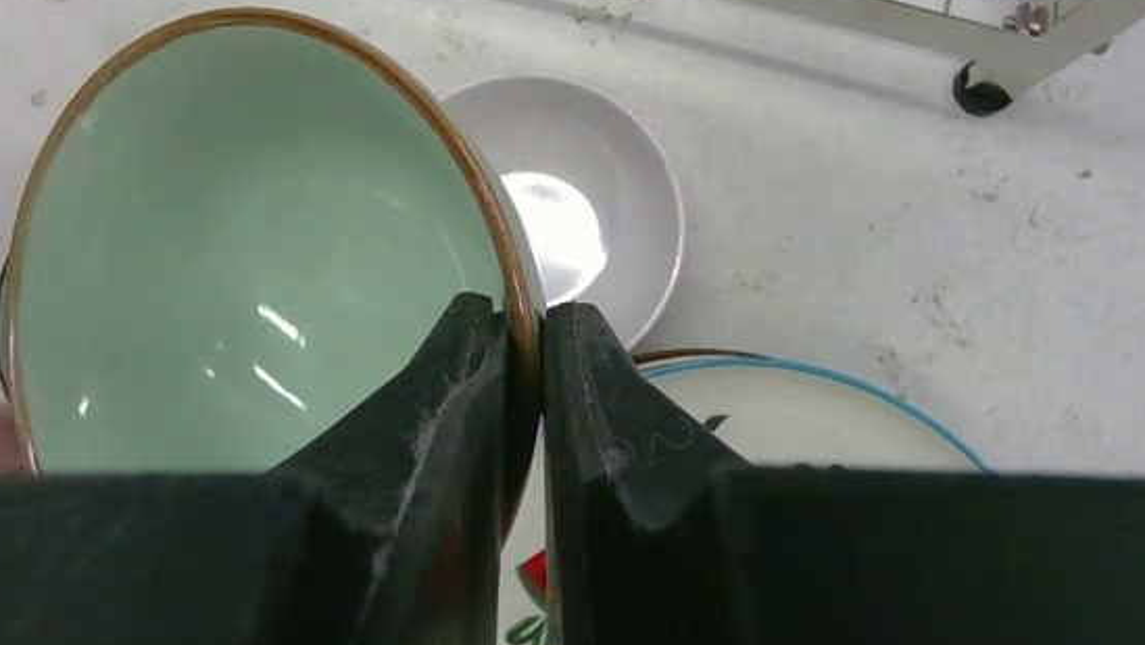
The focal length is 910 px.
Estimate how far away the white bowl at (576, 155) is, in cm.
32.5
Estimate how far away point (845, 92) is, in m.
0.37
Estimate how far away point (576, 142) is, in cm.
35.2
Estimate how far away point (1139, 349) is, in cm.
35.3
